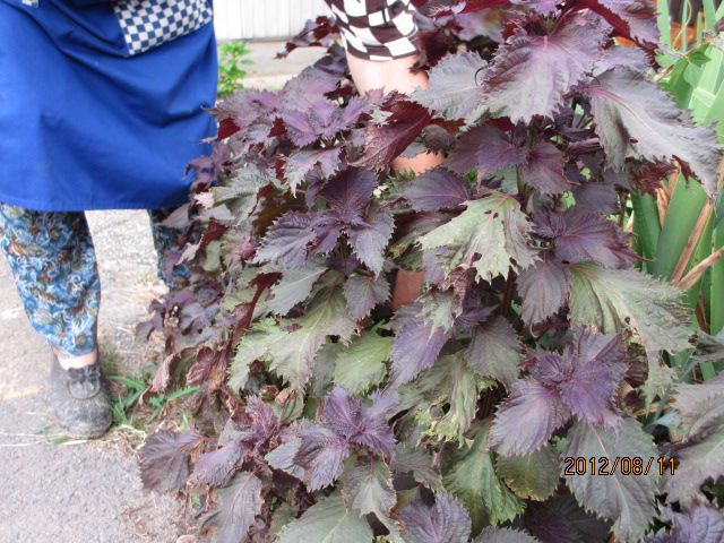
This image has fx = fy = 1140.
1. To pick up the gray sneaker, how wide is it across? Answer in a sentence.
A grasp on the gray sneaker requires a jaw opening of about 0.10 m.
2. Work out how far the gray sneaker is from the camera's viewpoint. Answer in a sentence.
The camera's distance to the gray sneaker comes out to 1.95 m.
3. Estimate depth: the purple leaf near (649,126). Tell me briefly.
The depth of the purple leaf near (649,126) is 1.10 m.
